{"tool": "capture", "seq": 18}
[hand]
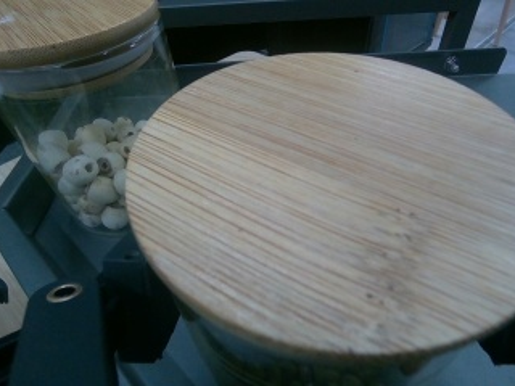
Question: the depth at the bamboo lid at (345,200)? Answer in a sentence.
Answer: The distance from the camera to the bamboo lid at (345,200) is 66 mm.

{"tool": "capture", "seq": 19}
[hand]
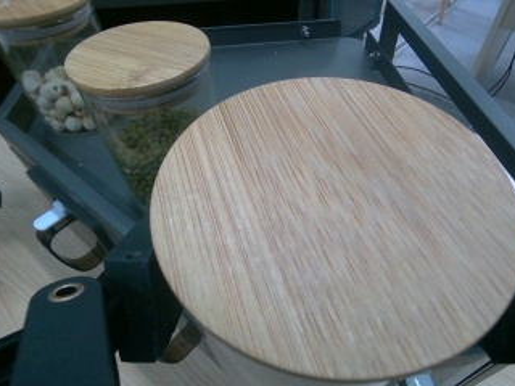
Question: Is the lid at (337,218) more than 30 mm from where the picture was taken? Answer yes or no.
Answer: yes

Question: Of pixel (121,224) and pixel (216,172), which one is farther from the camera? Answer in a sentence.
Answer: Measured from the camera, the farther of pixel (216,172) and pixel (121,224) is pixel (121,224).

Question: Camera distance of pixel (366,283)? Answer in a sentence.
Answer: In this image, the depth of pixel (366,283) is roughly 59 mm.

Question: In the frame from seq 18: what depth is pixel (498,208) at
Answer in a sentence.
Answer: The distance from the camera to pixel (498,208) comes out to 62 mm.

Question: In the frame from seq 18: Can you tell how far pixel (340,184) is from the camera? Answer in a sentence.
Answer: Relative to the camera, pixel (340,184) sits at a depth of 68 mm.

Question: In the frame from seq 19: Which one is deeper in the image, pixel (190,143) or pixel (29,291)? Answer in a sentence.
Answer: Of pixel (29,291) and pixel (190,143), the more distant from the viewpoint is pixel (29,291).

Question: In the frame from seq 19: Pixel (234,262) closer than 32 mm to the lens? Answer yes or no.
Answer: no

